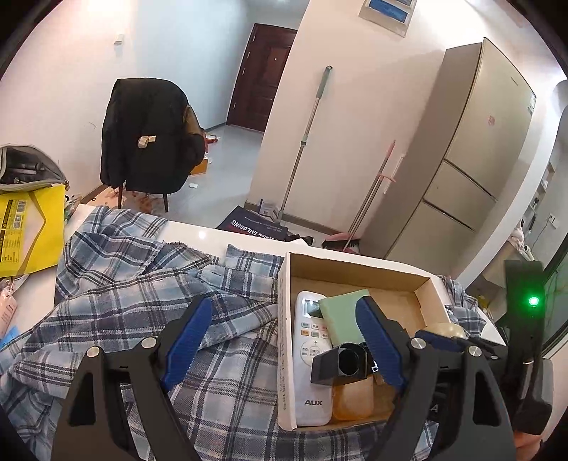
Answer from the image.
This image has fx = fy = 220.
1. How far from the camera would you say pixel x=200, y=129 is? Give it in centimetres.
~104.4 centimetres
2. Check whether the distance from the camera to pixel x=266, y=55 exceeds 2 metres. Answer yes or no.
Yes
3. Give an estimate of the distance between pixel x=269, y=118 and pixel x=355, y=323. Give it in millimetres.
~1362 millimetres
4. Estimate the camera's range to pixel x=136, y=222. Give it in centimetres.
~25.8 centimetres
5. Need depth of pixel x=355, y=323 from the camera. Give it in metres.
~0.217 metres
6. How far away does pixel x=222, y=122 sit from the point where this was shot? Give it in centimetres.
~348.3 centimetres
